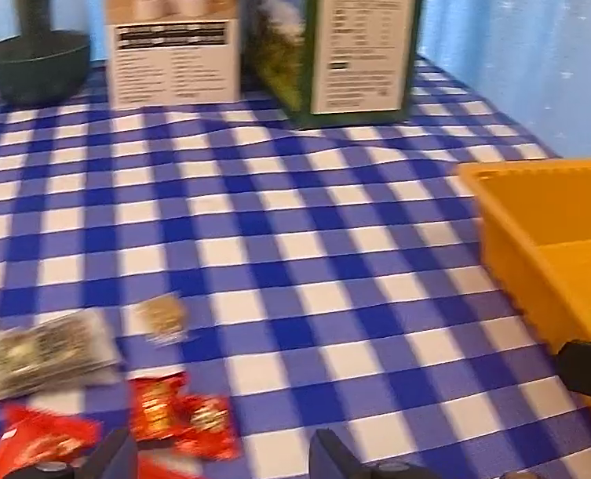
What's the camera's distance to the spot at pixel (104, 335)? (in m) Approx. 0.308 m.
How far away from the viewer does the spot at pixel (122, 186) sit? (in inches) Approx. 18.0 in.
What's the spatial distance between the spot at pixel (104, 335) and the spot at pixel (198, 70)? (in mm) Approx. 354 mm.
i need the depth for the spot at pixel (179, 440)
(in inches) Approx. 10.3 in.
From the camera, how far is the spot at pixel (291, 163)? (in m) Approx. 0.505 m.
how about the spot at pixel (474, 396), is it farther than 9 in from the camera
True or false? True.
